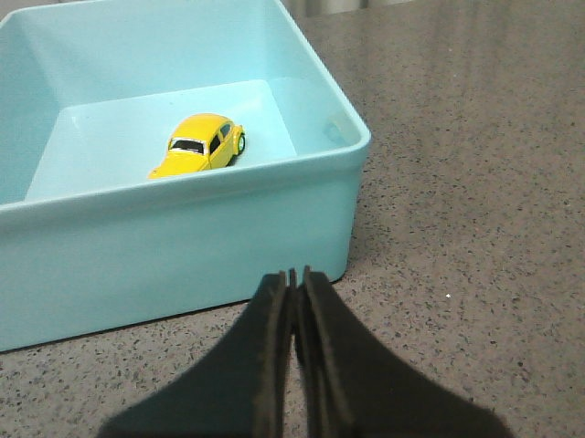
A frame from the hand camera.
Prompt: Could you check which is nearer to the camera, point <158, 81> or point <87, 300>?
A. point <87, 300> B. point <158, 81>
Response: A.

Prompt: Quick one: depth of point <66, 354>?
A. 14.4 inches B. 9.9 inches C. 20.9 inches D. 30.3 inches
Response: B.

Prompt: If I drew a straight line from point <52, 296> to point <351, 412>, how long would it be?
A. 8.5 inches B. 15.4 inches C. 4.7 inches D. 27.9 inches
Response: A.

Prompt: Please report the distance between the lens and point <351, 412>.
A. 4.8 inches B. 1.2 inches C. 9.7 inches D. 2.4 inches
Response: D.

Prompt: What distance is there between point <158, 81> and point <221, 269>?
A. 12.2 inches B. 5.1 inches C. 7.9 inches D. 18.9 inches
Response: A.

